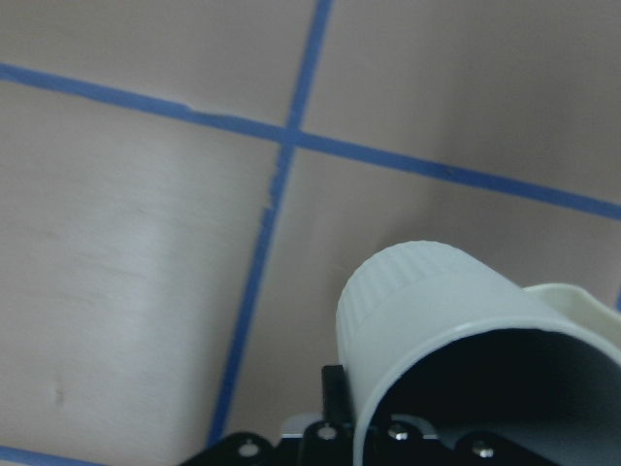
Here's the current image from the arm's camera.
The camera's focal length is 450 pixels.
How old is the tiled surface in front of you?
Can't tell from the photo.
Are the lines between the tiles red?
No, they're blue.
Need depth of the cup at (437, 321) from the camera.
136 mm
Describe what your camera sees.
A pale tiled surface with coloured lines between the tiles fills most of the view. At the lower right is a whitish, rounded, hollow object with a dark opening, with another pale piece partly visible behind it. Dark hardware with screws or bolts shows along the bottom edge.
